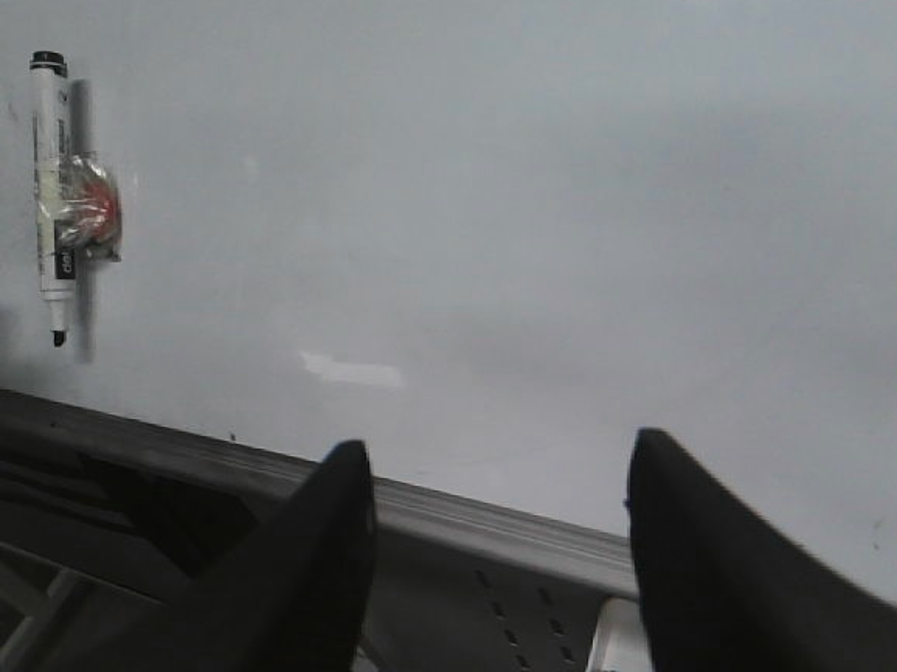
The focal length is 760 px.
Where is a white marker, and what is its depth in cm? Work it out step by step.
Position in the image: (50, 75)
Endpoints: (48, 51), (60, 344)
Apparent span = √((60 − 48)² + (344 − 51)²) = 293 px
Physical span ≈ 14.6 cm
Distance = focal length × physical span ÷ apparent span = 760 × 14.6 ÷ 293 = 37.9 cm
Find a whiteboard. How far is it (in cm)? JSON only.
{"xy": [488, 202], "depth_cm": 30.4}
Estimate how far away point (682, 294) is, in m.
0.274
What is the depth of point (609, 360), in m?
0.285
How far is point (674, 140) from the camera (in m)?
0.275
